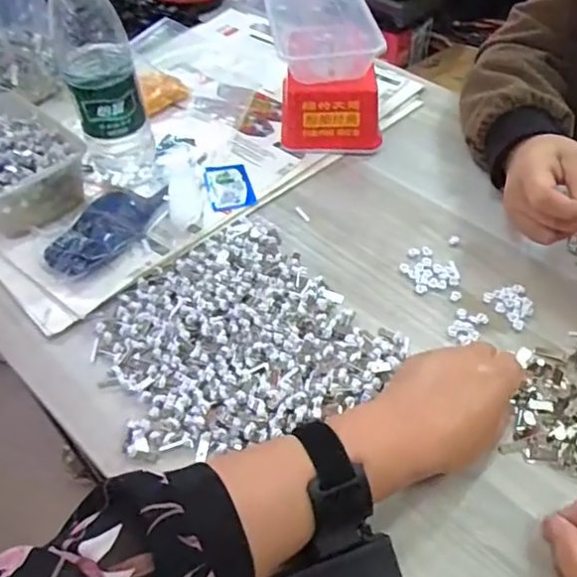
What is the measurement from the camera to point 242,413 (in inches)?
16.41

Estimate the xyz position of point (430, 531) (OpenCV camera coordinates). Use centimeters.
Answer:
(9.4, 15.9, 37.5)

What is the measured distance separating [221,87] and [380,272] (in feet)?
1.15

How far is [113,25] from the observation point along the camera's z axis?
477mm

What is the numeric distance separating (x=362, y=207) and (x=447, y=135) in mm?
163

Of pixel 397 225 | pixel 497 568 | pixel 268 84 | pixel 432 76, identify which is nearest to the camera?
pixel 497 568

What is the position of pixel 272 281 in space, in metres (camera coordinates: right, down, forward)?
(-0.014, -0.007, 0.504)

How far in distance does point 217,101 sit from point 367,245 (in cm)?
28.8

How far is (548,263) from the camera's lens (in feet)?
1.71

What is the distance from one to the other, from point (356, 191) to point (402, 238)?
81 mm

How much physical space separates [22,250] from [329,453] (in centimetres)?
34.4

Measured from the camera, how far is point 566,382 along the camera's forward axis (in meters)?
0.43

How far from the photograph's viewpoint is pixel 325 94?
0.57 m

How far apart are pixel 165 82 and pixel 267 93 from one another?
0.404 ft

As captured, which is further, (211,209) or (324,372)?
(211,209)

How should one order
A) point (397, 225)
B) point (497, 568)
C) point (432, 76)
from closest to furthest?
point (497, 568)
point (397, 225)
point (432, 76)

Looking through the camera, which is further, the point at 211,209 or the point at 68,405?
the point at 211,209

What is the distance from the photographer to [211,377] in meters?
0.44

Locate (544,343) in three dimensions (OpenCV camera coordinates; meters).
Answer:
(0.216, 0.046, 0.468)

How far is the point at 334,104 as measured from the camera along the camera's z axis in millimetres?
580

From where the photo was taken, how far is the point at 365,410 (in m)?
0.35

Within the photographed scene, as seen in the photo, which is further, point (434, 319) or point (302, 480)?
point (434, 319)

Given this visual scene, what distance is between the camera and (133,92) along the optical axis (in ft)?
1.69
